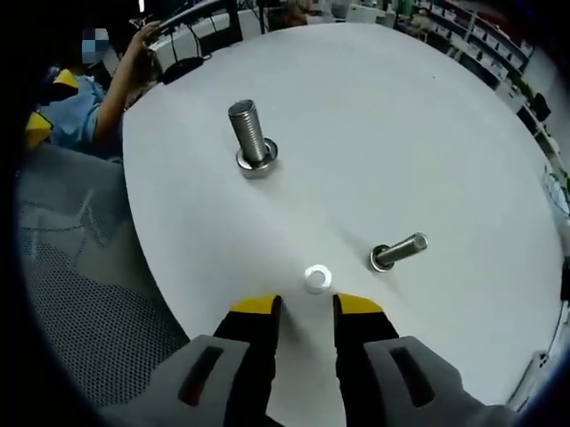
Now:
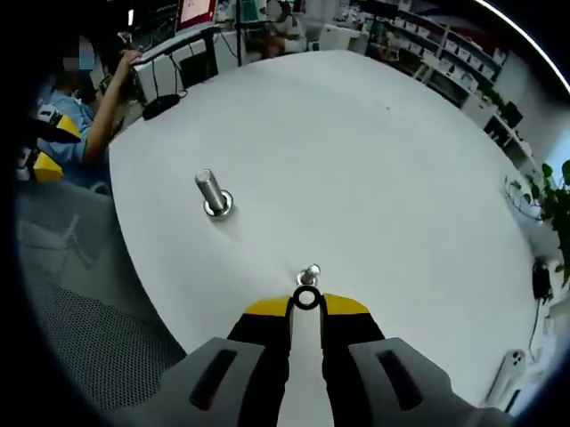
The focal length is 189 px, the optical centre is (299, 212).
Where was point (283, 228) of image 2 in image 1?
[342, 187]
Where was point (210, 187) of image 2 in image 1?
[249, 123]
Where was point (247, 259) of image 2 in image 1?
[294, 227]
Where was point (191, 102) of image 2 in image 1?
[215, 64]
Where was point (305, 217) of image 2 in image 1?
[369, 176]
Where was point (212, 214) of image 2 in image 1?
[247, 168]
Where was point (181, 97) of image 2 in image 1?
[204, 59]
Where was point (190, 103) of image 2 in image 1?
[214, 65]
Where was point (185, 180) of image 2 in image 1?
[211, 133]
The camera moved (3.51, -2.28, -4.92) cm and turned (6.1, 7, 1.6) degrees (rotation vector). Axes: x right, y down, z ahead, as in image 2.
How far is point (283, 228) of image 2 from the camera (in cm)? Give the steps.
Match in image 1: (342, 187)
Lens distortion: small
Corrected for the turn = (342, 187) rotated by (-6.1, -7, -1.6) degrees = (318, 207)
Disparity in x = 318 - 283 = 35 px
Pixels from centre = 318 - 299 = 19 px
Depth = (focal length * move right - pixels from centre * move ahead) / disparity = (189 * 3.51 - 19 * (-4.92)) / 35 = (663.39 - (-93.48)) / 35 = 756.87 / 35 = 21.6 cm
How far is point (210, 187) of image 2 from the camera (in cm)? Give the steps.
Match in image 1: (249, 123)
Lens distortion: too large to triangulate
Depth by eye ≈ 16.6 cm
